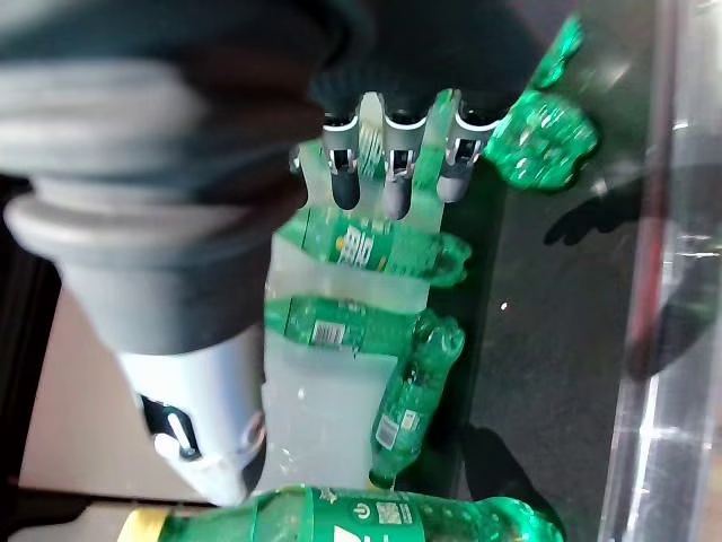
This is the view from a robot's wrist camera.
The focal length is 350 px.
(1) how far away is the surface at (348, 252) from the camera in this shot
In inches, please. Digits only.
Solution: 13
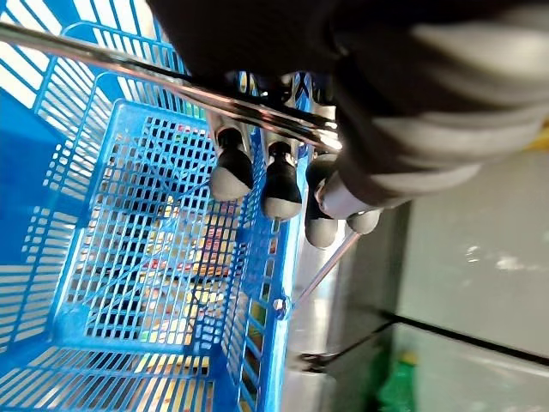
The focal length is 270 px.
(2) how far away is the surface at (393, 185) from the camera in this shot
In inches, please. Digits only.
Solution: 3
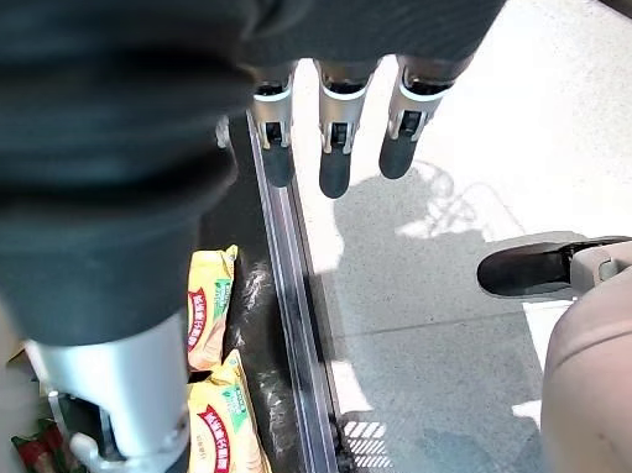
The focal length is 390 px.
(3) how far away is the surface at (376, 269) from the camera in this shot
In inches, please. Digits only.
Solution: 27
